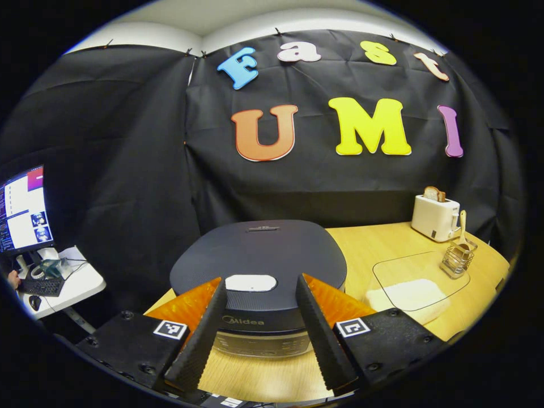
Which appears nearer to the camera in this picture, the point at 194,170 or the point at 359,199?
the point at 359,199

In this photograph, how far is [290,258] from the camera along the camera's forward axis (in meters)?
0.180

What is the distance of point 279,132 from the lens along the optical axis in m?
0.716

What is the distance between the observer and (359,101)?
0.569 meters

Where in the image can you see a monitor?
(18, 209)

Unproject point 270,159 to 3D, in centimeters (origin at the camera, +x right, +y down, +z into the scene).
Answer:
(-0.5, -21.4, 74.2)

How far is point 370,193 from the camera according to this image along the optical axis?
2.160 ft

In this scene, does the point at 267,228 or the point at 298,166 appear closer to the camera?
the point at 267,228

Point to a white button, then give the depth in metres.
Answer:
(250, 283), 0.141 metres

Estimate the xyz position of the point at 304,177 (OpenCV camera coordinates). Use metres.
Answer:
(0.130, -0.123, 0.714)

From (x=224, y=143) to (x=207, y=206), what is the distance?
0.368m

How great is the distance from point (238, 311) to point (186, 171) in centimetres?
87.6

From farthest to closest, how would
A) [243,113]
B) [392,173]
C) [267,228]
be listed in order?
[243,113]
[392,173]
[267,228]

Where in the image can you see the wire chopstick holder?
(457,258)

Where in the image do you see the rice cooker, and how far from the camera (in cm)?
(259,255), 19.0 cm

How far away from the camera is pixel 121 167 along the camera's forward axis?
0.556 meters

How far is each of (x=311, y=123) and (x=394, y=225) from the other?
60.9 centimetres

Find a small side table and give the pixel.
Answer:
[72, 280]

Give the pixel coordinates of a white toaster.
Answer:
[434, 215]

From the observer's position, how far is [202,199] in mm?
863

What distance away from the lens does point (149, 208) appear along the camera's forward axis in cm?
67.8

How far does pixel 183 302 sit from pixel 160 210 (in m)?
0.782

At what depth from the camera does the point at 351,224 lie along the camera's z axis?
72.3 cm
